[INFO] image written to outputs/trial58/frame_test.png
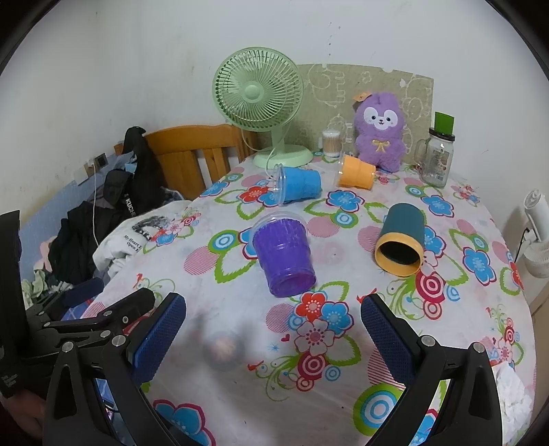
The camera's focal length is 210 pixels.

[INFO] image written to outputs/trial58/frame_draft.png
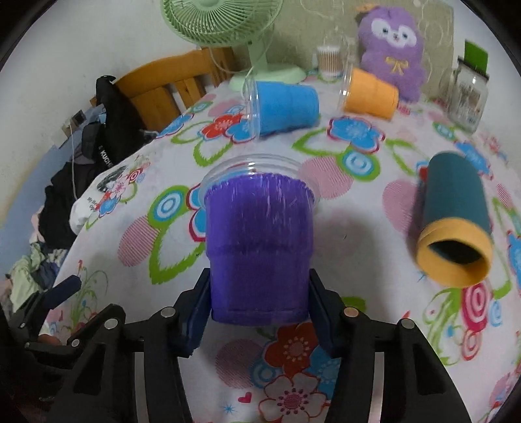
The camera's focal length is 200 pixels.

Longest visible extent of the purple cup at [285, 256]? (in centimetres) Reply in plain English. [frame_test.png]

Roughly 9.1 cm at its longest.

